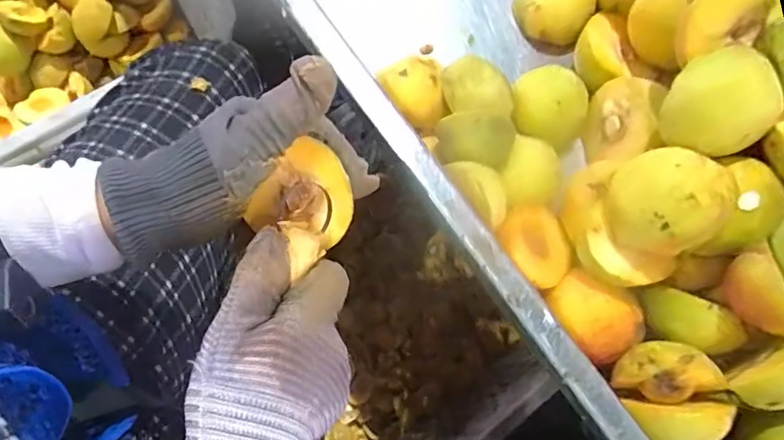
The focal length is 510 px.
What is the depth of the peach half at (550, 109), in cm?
39.5
